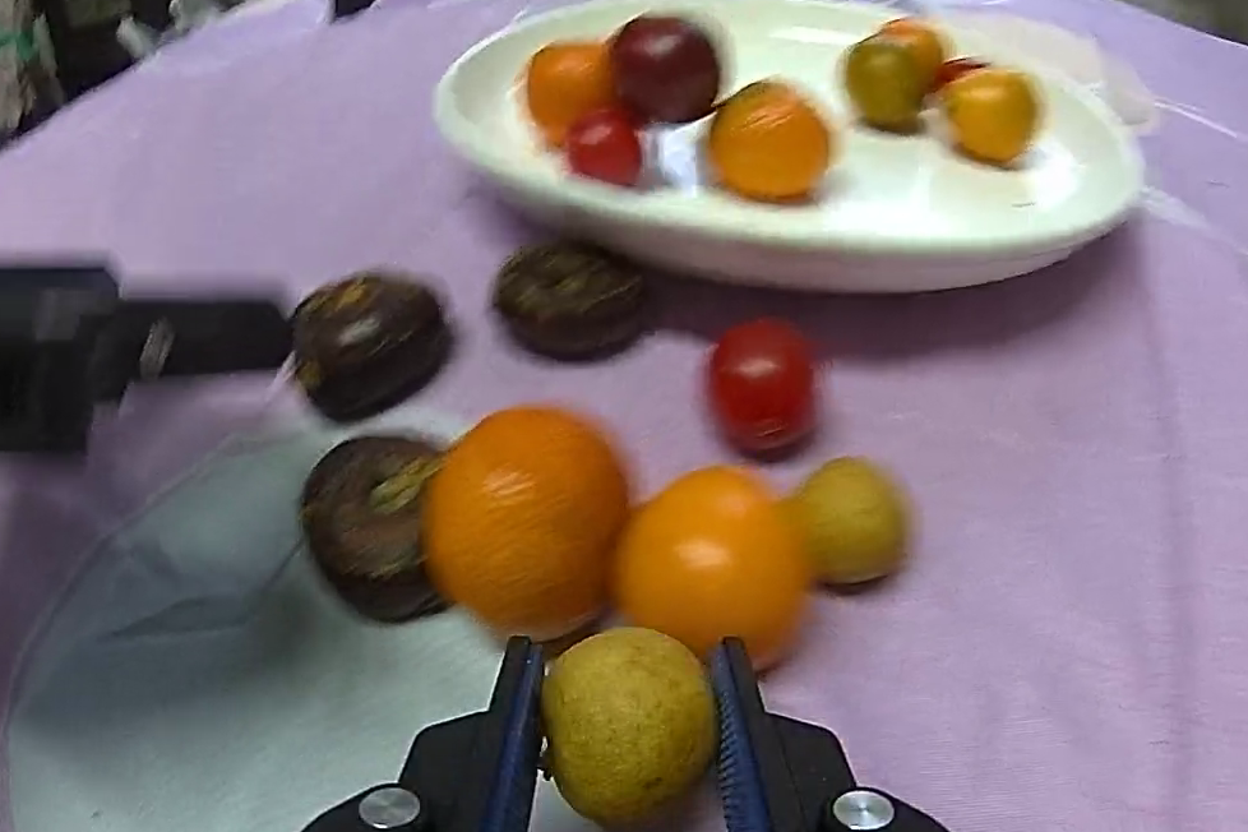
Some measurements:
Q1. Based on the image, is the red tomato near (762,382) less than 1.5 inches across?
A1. yep

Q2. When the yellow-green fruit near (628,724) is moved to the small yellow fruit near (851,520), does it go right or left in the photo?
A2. right

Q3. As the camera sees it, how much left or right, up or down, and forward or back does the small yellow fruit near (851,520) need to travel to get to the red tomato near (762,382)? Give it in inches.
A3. left 0.5 inches / up 1.1 inches / forward 1.0 inches

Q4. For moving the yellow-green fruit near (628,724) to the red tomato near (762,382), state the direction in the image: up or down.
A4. up

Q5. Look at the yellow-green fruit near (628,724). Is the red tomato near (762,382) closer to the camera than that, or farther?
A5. farther

